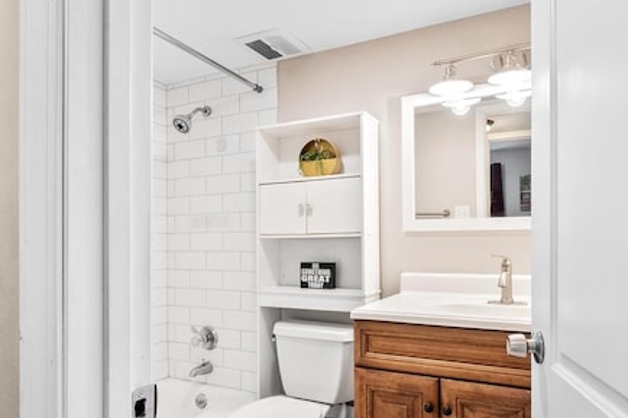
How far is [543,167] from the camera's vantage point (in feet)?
2.59

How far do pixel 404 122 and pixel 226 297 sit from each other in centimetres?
143

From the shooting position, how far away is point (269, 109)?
2.51m

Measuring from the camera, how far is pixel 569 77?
68 centimetres

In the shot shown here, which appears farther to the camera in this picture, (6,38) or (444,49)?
(444,49)

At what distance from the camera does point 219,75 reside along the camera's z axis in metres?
2.66

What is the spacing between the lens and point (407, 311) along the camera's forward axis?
58.6 inches

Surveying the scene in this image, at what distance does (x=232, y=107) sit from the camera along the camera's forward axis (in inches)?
103

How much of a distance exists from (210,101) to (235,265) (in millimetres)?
1012

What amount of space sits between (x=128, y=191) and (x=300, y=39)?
1859 mm

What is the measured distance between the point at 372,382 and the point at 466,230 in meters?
0.85

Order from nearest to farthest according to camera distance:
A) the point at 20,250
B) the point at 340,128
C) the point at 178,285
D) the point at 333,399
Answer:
1. the point at 20,250
2. the point at 333,399
3. the point at 340,128
4. the point at 178,285

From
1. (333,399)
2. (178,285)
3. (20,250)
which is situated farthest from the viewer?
(178,285)

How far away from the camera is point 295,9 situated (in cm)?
195

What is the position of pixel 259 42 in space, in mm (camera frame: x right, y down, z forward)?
(-267, -843, 2251)

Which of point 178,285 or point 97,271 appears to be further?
point 178,285

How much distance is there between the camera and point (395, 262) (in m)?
2.11

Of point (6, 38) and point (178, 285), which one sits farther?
point (178, 285)

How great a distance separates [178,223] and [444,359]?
6.44 feet

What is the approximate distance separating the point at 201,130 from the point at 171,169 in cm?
34

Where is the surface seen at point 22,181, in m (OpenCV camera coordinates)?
(-0.34, -0.03, 0.53)

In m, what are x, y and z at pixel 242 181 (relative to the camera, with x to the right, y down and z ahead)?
(-0.41, -0.15, 2.56)

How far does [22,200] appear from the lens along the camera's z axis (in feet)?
1.73
